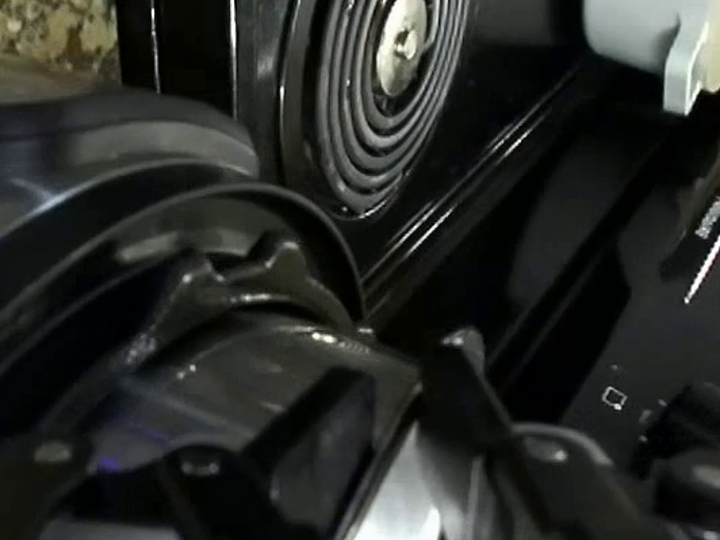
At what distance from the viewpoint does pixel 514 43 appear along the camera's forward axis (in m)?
0.784

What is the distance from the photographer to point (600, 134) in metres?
0.888

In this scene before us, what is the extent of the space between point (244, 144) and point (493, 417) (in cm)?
12.0

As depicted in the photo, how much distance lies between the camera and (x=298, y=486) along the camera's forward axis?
0.126m

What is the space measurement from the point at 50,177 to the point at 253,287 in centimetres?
4.6

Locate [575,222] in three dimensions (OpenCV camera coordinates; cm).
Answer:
(15.6, -3.4, 76.7)

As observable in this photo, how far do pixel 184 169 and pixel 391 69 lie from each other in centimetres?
37.1

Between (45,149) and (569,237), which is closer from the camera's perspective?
(45,149)

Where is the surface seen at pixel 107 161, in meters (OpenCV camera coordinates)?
(-0.052, -0.022, 0.198)

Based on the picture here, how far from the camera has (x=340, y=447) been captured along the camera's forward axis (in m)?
0.140

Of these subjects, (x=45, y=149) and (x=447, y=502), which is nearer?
(x=447, y=502)

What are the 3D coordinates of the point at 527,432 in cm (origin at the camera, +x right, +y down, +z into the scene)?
(2.3, 2.3, 14.1)

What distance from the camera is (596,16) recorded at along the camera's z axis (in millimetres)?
880

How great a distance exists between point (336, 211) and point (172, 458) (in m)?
0.453

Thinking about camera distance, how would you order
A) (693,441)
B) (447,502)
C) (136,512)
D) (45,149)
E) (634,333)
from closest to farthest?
1. (136,512)
2. (447,502)
3. (45,149)
4. (693,441)
5. (634,333)

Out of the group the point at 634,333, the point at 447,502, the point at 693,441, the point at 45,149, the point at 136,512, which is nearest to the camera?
the point at 136,512

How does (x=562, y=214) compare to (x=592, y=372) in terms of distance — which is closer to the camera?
(x=592, y=372)

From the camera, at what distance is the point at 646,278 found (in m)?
0.699

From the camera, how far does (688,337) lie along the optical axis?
2.135ft

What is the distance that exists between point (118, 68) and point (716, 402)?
360mm

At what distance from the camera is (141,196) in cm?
19.0

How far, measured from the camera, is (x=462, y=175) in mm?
757
